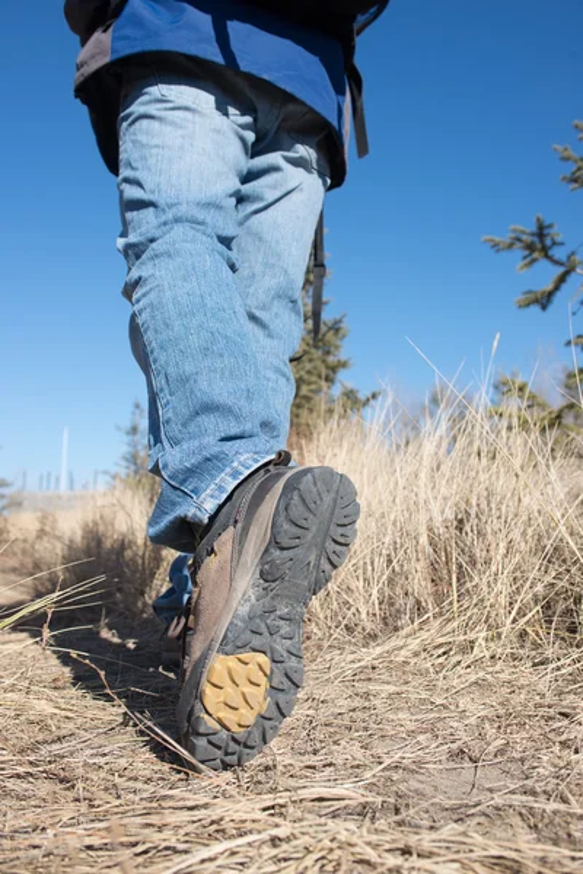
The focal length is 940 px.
**delta depth the backpack strap near x=318, y=277 vs the hiking boot near x=258, y=606? Tell me briefly.**
by 0.675 metres

**What's the depth to pixel x=252, y=13? Tell me briefly.**
1.223 metres or so.

**Tell me the distance from the viewpoint to the blue jeans. Tell me briefly.**
About 1.102 metres from the camera.

**What's the depth of pixel x=188, y=412 in this frame? Tell me briefly.**
I'd say 1.047 metres.

**Find the distance between the backpack strap near x=318, y=277 and the hiking boot near x=258, y=606. Tell me briefly.**
They're about 0.822 metres apart.

**Pixel x=181, y=405 — depth? Tell me briefly.**
1.054 metres, roughly.

